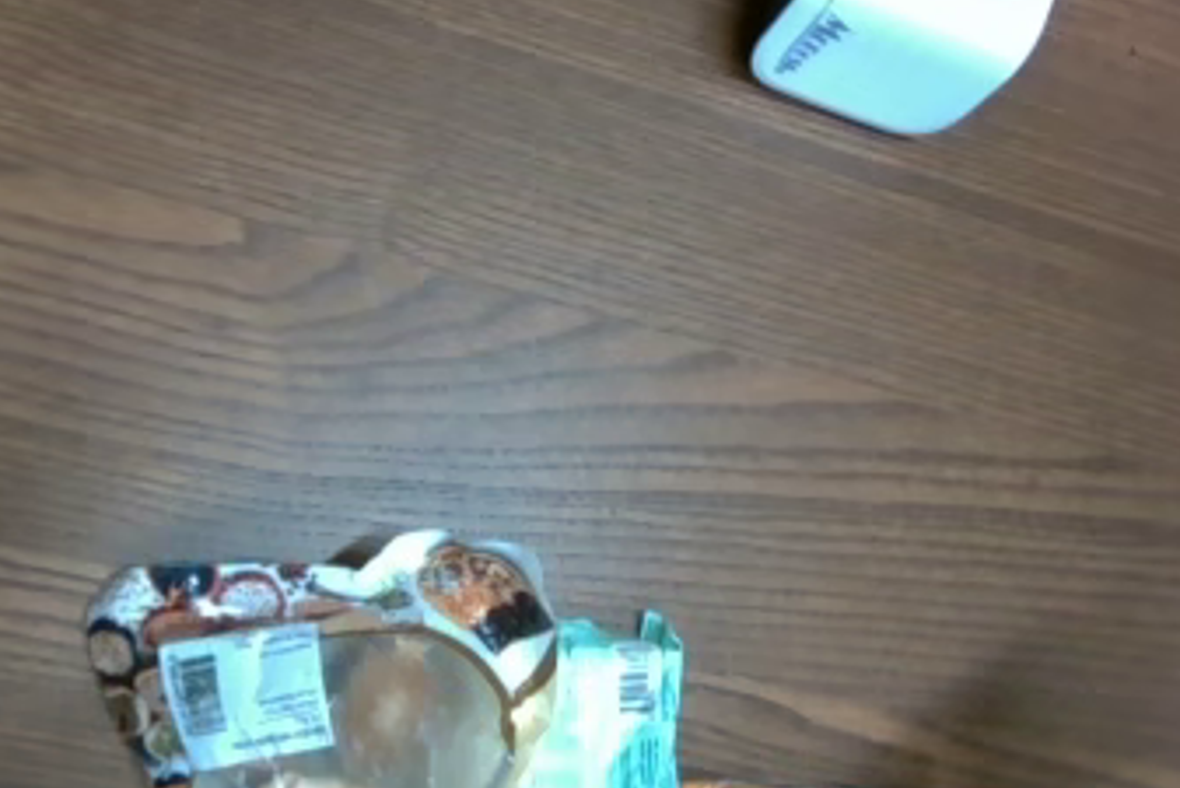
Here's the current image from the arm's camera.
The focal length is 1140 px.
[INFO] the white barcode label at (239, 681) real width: 2 inches.
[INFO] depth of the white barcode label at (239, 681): 13 inches.
